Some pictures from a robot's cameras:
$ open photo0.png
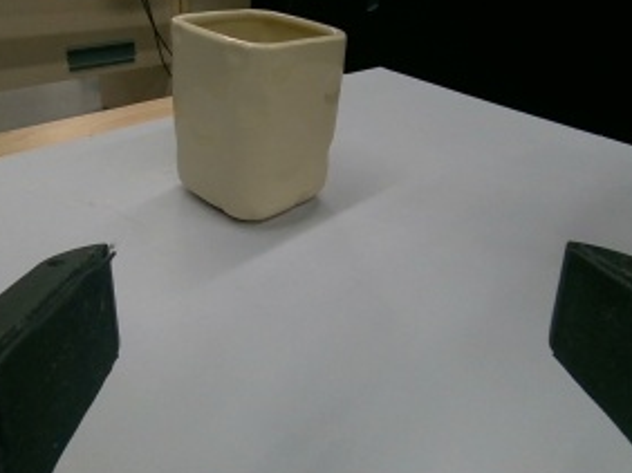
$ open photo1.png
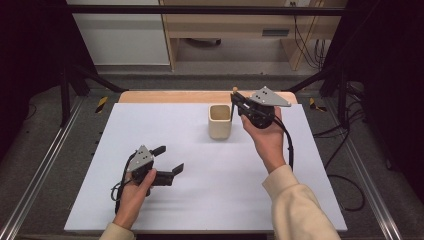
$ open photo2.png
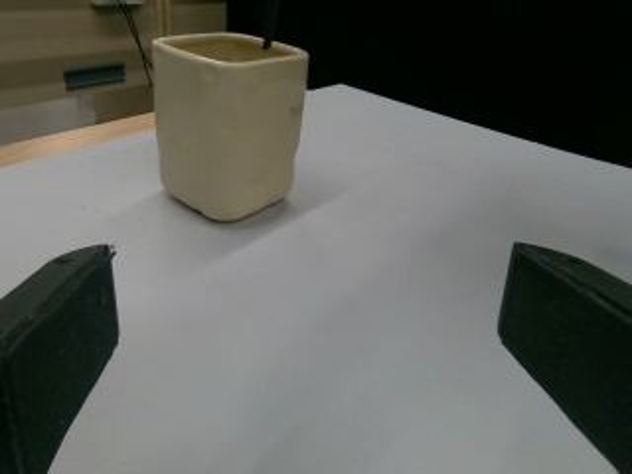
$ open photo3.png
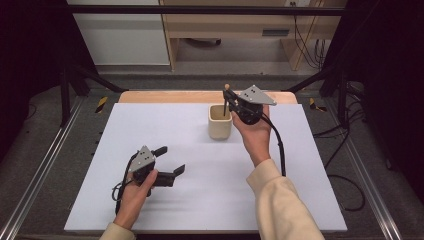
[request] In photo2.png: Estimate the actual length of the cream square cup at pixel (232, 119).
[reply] About 136 mm
